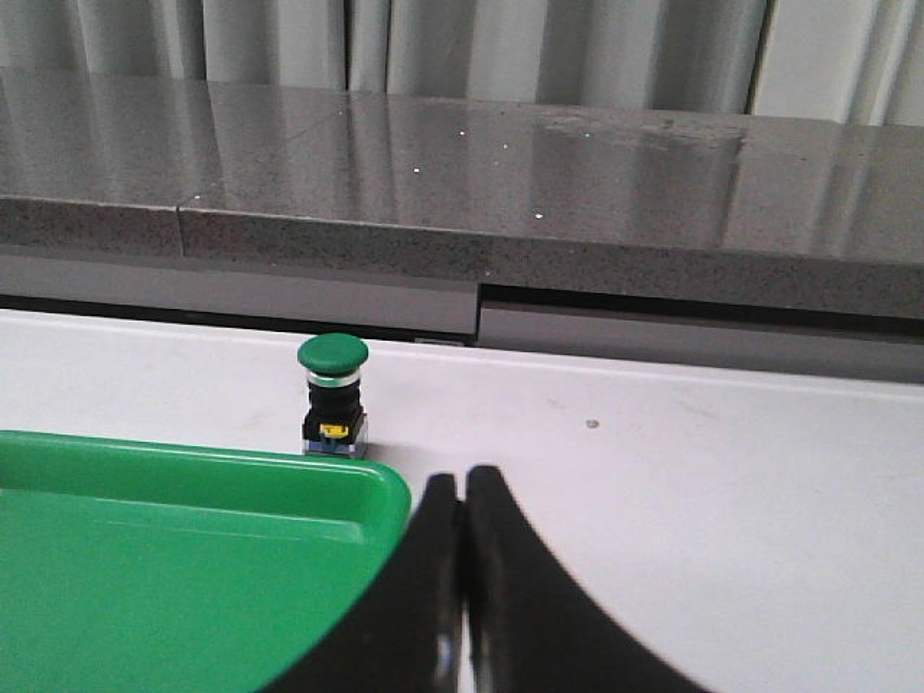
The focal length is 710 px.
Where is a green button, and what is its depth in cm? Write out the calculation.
Pixel: (335, 352)
Endpoints: (298, 353), (367, 353)
Size in the image = 367 - 298 = 69 px
Real size ≈ 3.7 cm
Depth = focal length · real size / size in the image = 710 · 3.7 / 69 = 38.1 cm
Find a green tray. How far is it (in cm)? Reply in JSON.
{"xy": [165, 566], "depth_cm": 34.0}
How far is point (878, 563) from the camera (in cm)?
36.8
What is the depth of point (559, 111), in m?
0.957
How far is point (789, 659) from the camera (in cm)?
31.3
